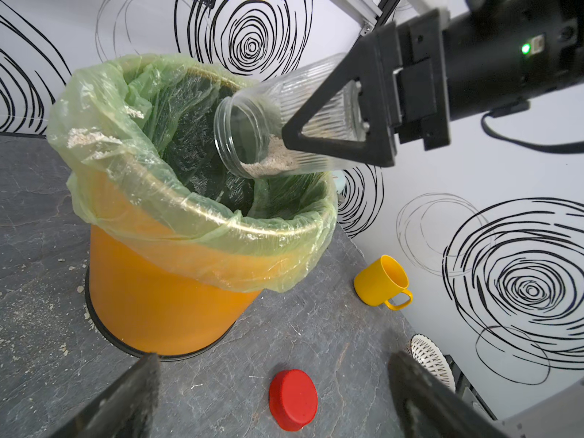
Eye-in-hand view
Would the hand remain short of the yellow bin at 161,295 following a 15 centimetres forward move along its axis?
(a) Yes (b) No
b
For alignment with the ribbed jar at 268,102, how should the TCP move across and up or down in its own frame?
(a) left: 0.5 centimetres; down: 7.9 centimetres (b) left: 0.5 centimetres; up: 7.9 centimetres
b
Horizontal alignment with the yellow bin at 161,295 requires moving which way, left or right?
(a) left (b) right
a
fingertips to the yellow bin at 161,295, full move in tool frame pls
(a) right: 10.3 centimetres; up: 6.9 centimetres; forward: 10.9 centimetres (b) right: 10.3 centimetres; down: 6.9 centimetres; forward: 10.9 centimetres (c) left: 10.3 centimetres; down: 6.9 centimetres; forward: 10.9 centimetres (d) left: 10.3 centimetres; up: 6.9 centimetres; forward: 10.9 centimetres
c
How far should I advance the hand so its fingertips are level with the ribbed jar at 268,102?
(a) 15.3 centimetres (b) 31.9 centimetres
a
